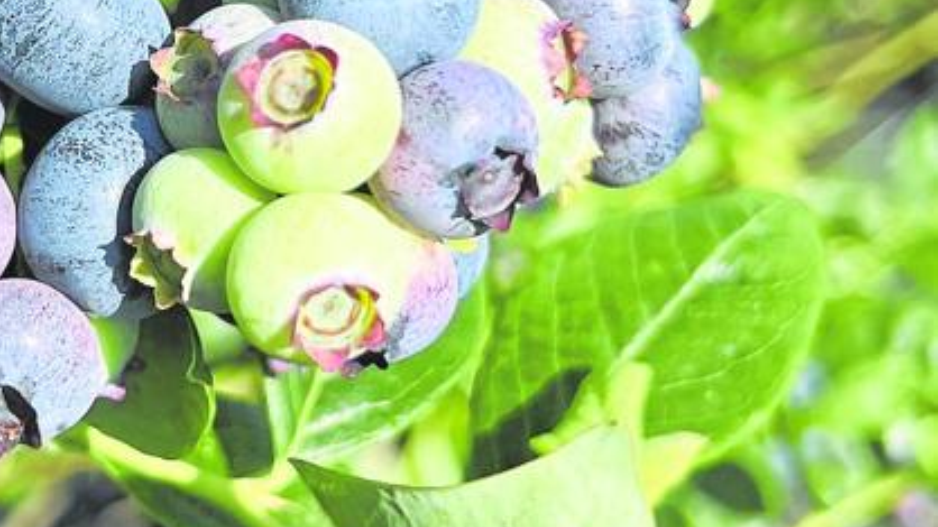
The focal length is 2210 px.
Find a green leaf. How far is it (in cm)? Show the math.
Position in the image: (658, 317)
Endpoints: (474, 389), (820, 263)
Size in pixels = √((820 - 474)² + (389 - 263)²) = 368 px
Physical size ≈ 3.1 cm
Depth = focal length × physical size / size in pixels = 2210 × 3.1 / 368 = 18.6 cm
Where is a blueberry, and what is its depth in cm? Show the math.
Position in the image: (337, 283)
Endpoints: (230, 265), (456, 301)
Size in pixels = √((456 - 230)² + (301 - 265)²) = 229 px
Physical size ≈ 1.5 cm
Depth = focal length × physical size / size in pixels = 2210 × 1.5 / 229 = 14.5 cm
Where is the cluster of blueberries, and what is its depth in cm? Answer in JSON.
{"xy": [75, 68], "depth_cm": 15.1}
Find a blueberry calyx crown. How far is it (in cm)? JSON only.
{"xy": [288, 81], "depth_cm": 14.1}
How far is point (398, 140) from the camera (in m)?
0.145
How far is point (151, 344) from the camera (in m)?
0.166
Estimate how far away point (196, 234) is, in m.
0.146
